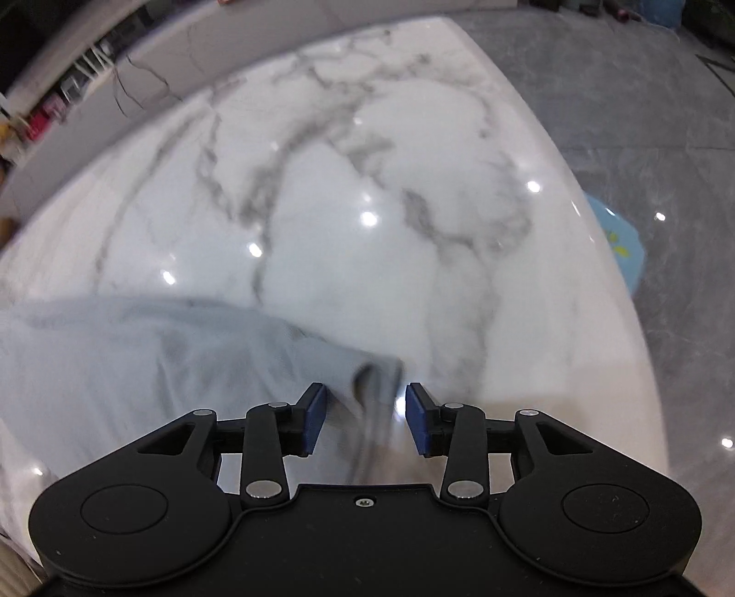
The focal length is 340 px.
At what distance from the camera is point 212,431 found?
3.17 inches

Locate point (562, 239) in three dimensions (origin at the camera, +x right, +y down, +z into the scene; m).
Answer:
(0.116, -0.042, 0.179)

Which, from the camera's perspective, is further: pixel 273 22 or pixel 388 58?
pixel 273 22

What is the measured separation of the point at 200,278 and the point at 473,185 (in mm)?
200

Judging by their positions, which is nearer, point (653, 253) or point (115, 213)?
point (115, 213)

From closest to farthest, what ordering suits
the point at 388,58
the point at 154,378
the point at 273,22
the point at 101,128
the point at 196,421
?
the point at 196,421 → the point at 154,378 → the point at 388,58 → the point at 273,22 → the point at 101,128

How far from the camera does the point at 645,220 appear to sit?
1.834 feet

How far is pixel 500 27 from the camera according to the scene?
0.836 meters

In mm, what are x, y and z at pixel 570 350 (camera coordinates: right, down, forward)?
(108, 22, 160)

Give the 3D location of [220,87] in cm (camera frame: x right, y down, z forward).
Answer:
(-17.4, -26.4, 32.1)

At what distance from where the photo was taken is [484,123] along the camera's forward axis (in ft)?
0.716

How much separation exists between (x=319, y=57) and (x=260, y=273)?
0.258m

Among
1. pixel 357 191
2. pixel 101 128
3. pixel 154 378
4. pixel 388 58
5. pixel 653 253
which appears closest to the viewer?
pixel 154 378

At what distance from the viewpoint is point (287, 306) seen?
20.6cm

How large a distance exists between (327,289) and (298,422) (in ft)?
0.378

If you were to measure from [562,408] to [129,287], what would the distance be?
333 mm

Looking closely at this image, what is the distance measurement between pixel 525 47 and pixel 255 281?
1164 millimetres

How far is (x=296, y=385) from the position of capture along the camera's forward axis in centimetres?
16.3

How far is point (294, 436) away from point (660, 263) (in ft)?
2.583

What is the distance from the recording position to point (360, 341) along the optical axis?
0.620ft

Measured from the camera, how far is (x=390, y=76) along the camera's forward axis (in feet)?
0.846

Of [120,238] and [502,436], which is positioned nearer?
[502,436]

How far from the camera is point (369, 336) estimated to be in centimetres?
18.8
